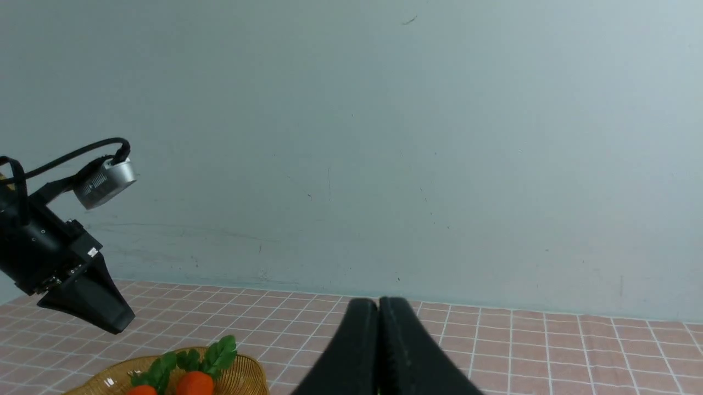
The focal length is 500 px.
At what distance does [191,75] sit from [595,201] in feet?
2.177

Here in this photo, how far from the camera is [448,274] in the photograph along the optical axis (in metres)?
0.818

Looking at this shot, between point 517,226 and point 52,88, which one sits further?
point 52,88

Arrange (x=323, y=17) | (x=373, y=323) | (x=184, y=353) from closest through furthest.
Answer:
(x=373, y=323)
(x=184, y=353)
(x=323, y=17)

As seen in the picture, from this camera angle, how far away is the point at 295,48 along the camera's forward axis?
0.769 m

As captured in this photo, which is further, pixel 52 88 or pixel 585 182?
pixel 52 88

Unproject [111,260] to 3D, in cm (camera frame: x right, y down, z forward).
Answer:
(-50.7, 11.0, 101.4)

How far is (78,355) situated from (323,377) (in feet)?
2.641

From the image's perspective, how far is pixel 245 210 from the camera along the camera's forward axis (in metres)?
0.891

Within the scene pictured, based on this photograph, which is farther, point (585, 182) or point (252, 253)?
point (252, 253)

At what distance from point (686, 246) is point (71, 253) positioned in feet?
2.475

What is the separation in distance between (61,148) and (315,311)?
0.581 metres

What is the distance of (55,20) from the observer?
0.866 m

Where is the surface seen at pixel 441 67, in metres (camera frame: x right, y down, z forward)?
(0.115, -0.200, 0.719)

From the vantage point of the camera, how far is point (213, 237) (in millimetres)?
931

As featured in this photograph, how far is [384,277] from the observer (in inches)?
33.72

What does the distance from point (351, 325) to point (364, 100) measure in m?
0.692

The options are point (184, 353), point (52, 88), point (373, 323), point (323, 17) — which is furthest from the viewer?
point (52, 88)

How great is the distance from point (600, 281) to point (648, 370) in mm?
157

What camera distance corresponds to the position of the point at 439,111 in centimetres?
73.9

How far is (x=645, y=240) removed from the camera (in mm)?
715

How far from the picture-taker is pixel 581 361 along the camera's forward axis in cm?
65.1

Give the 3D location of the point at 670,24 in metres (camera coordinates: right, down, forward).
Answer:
(0.387, -0.229, 0.626)
